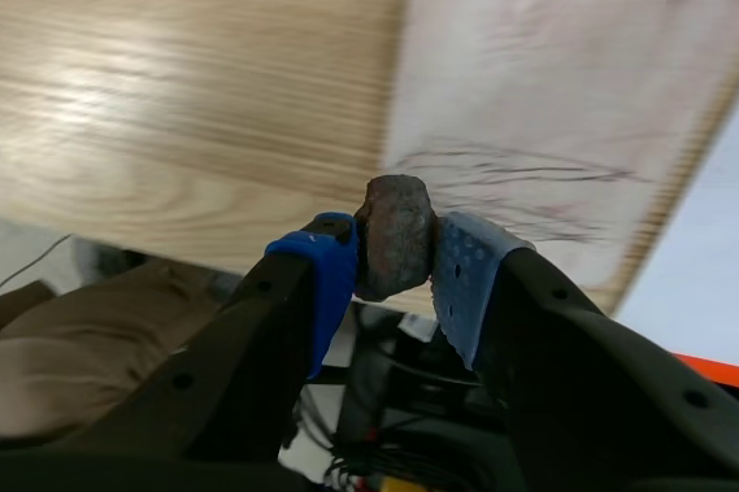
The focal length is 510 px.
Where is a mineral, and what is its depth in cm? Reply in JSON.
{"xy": [398, 235], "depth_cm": 14.1}
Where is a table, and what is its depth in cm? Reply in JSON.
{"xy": [114, 62], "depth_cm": 13.4}
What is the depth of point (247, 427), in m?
0.088
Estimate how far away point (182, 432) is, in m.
0.070
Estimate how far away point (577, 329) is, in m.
0.091
